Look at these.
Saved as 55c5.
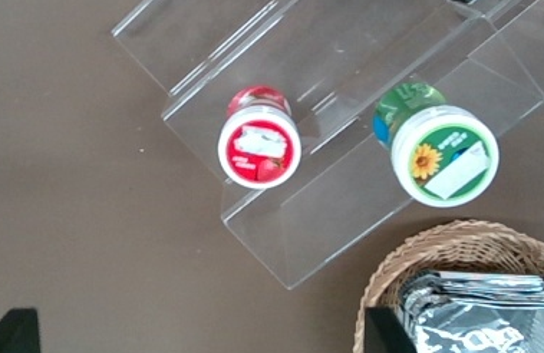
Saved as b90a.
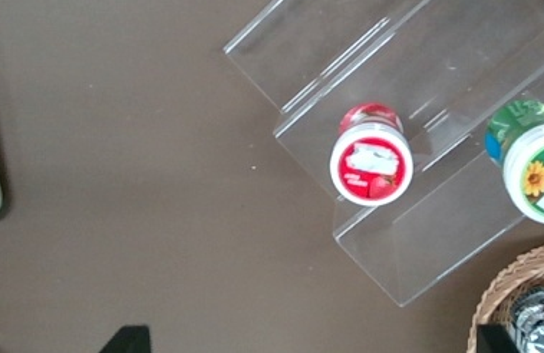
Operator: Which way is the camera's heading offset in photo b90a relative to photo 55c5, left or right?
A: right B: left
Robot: B
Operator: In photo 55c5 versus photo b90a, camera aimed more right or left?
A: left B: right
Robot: B
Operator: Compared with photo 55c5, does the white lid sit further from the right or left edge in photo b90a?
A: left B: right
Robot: A
